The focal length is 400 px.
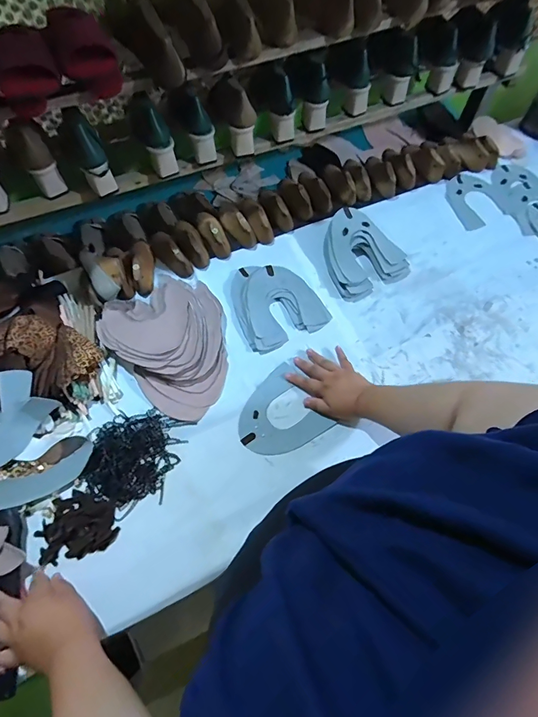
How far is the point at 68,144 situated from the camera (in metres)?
0.75

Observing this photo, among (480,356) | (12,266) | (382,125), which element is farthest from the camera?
(382,125)

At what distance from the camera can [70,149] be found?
2.496 ft

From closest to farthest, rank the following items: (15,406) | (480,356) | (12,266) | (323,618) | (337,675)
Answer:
(337,675), (323,618), (15,406), (480,356), (12,266)

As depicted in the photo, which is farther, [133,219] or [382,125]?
[382,125]

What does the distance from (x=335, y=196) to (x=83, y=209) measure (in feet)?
2.33

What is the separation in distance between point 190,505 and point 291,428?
0.22 meters

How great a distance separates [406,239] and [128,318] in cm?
63.0

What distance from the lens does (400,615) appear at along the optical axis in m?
0.22

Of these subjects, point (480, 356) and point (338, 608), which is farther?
point (480, 356)

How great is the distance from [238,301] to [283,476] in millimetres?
364

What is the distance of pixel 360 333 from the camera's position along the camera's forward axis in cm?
81.8

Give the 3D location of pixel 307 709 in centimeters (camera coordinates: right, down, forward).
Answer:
(1.9, 17.2, 19.4)

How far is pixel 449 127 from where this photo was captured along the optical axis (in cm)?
132.3

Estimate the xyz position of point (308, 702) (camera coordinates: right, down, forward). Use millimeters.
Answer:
(19, 170, 196)

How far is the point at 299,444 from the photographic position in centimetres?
71.0

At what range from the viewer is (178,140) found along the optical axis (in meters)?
0.94

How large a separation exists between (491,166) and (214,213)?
27.94 inches

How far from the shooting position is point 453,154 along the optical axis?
38.49 inches

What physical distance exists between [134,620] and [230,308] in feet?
1.85

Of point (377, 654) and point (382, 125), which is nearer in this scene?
point (377, 654)

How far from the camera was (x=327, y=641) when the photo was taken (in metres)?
0.22

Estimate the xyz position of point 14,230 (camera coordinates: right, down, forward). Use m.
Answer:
(-0.687, -0.345, 1.070)
